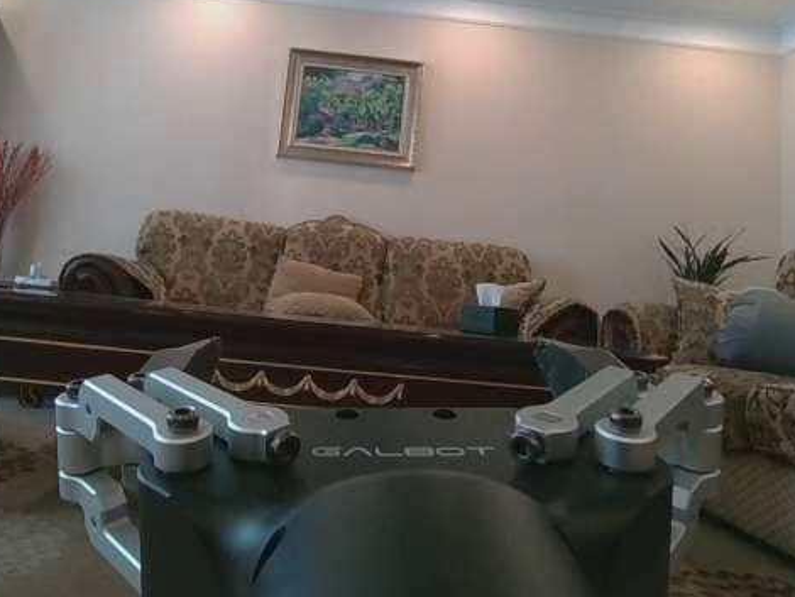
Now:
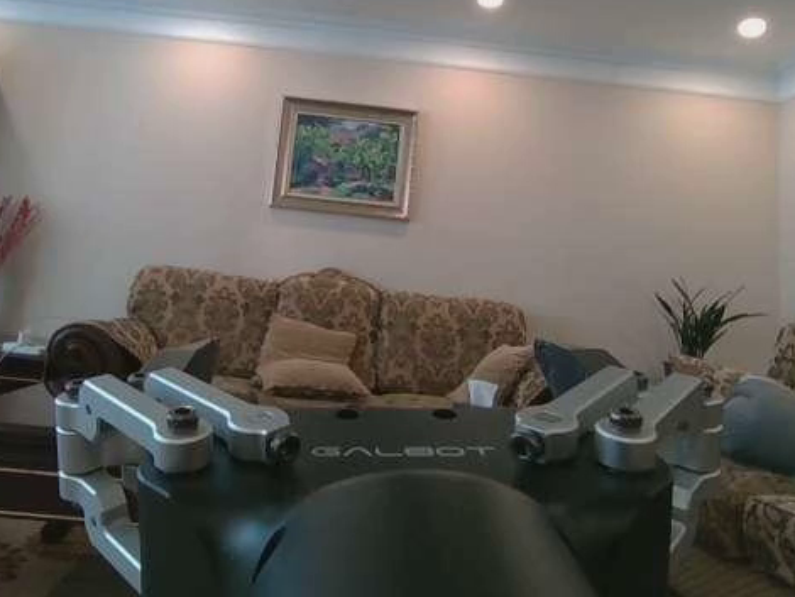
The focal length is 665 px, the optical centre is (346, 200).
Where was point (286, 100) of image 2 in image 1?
[293, 52]
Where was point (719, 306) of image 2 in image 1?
[721, 251]
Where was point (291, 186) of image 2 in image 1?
[298, 136]
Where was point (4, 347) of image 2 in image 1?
[16, 279]
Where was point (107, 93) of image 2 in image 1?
[115, 45]
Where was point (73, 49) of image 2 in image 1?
[82, 2]
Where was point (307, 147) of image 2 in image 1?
[312, 99]
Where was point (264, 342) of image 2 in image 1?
[272, 283]
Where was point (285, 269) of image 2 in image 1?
[291, 217]
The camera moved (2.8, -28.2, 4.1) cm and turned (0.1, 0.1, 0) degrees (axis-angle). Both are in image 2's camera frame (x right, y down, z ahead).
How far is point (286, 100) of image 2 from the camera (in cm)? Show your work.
Same point in image 1: (293, 52)
Lens distortion: small
Without the rotation = (293, 52) rotated by (-0.1, -0.1, 0) degrees = (292, 53)
Parallax in y = 53 - 100 = -47 px
Pixels from centre = 53 - 200 = -147 px
Depth = (focal length * move down - pixels from centre * move ahead) / parallax = (665 * (-28.2) - (-147) * 4.1) / (-47) = (-18753 - (-602.7)) / (-47) = -18150.3 / (-47) = 386.2 cm
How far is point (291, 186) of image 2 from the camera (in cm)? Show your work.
Same point in image 1: (298, 136)
Lens distortion: small
Without the rotation = (298, 136) rotated by (-0.1, -0.1, 0) degrees = (297, 137)
Parallax in y = 137 - 186 = -49 px
Pixels from centre = 137 - 200 = -63 px
Depth = (focal length * move down - pixels from centre * move ahead) / parallax = (665 * (-28.2) - (-63) * 4.1) / (-49) = (-18753 - (-258.3)) / (-49) = -18494.7 / (-49) = 377.4 cm
